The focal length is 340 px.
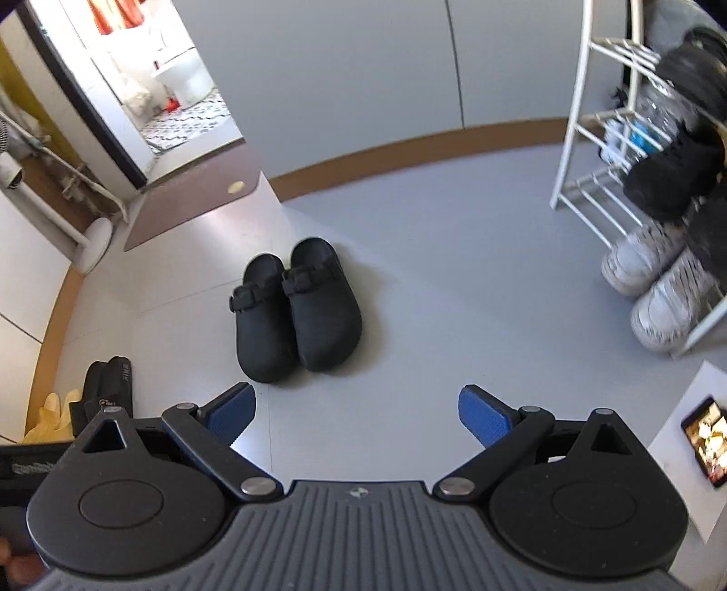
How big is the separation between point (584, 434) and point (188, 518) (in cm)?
9.3

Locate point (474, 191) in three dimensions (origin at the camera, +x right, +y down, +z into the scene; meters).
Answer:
(0.260, -0.273, 0.708)

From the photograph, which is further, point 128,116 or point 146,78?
point 146,78

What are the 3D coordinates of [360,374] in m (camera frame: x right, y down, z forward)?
(-0.001, 0.108, 0.559)

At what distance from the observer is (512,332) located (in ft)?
1.730

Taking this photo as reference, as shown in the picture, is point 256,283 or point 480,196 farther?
point 480,196

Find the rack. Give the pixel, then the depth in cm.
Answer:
[576,109], 42.3 cm

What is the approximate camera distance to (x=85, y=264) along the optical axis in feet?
3.338

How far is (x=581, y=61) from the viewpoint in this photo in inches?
13.58

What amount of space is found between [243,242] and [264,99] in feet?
1.199

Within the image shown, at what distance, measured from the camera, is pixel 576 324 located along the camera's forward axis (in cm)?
50.0

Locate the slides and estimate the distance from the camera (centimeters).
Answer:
[109, 386], 64.8 centimeters

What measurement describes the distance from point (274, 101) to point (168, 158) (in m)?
1.031

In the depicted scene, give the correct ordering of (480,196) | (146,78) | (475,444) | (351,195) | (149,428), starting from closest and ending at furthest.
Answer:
(149,428) < (475,444) < (480,196) < (351,195) < (146,78)

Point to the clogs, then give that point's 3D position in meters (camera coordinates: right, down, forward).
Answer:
(296, 309), at (-0.111, -0.002, 0.572)

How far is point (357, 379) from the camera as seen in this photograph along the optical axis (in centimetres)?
55.6

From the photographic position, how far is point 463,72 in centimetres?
56.5

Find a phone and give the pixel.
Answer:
[707, 438]

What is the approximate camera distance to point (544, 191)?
2.174ft

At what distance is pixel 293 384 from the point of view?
1.899 ft

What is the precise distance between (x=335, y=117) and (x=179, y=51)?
2168mm
